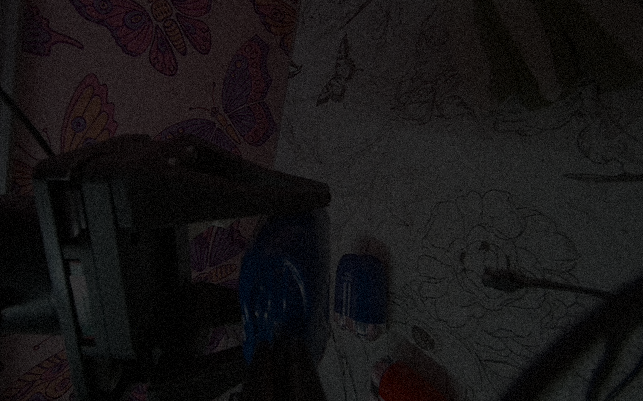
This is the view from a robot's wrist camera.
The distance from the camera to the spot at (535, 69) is 21.6 cm.
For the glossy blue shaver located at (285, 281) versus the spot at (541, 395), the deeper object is the spot at (541, 395).
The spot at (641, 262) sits 19.1 cm from the camera.
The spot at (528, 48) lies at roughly 22.0 cm from the camera.
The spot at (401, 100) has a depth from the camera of 32.1 cm.
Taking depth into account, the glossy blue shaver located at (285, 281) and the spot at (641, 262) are 19.4 cm apart.
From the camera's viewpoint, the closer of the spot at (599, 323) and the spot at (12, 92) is the spot at (599, 323).
